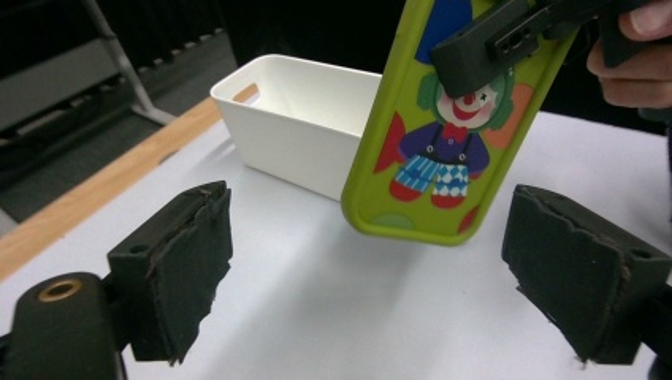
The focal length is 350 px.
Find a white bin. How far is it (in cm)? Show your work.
Location: (295, 102)
Edges: (265, 171), (304, 61)
Size in pixels = sqrt((304 - 265)^2 + (171 - 61)^2) = 117 px
True size ≈ 12.4 cm
Depth = focal length * true size / size in pixels = 350 * 12.4 / 117 = 37.1 cm
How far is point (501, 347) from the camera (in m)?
0.236
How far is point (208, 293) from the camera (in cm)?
7.4
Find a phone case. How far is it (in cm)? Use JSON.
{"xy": [439, 144], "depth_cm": 15.4}
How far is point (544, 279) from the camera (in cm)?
7.4
